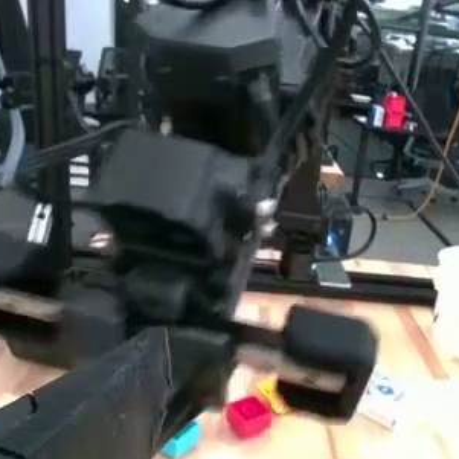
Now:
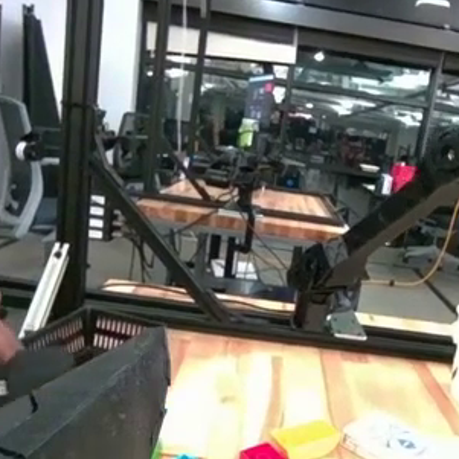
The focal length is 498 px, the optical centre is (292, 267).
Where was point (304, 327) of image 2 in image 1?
[289, 276]
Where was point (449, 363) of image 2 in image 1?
[431, 307]
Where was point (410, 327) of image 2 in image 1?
[395, 271]
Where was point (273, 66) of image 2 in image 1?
out of view
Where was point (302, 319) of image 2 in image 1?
[287, 269]
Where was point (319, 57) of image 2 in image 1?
out of view
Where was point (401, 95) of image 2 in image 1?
[394, 17]
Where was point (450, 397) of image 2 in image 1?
[431, 340]
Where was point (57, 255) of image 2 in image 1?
[40, 216]
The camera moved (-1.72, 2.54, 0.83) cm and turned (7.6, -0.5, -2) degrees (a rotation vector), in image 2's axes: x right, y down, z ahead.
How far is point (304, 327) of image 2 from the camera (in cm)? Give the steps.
Same point in image 1: (289, 276)
Lens distortion: small
Corrected for the turn = (289, 276) rotated by (-7.6, 0.5, 2) degrees = (292, 343)
Parallax in y = 343 − 327 = 16 px
Pixels from centre = 343 − 267 = 76 px
Depth = (focal length × move down − pixels from centre × move ahead) / parallax = (498 × 2.54 − 76 × 0.83) / 16 = (1264.92 − 63.08) / 16 = 1201.84 / 16 = 75.1 cm
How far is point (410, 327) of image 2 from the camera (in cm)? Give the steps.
Same point in image 1: (395, 271)
Lens distortion: small
Corrected for the turn = (395, 271) rotated by (-7.6, 0.5, 2) degrees = (399, 341)
Parallax in y = 341 − 327 = 14 px
Pixels from centre = 341 − 267 = 74 px
Depth = (focal length × move down − pixels from centre × move ahead) / parallax = (498 × 2.54 − 74 × 0.83) / 14 = (1264.92 − 61.42) / 14 = 1203.5 / 14 = 86.0 cm
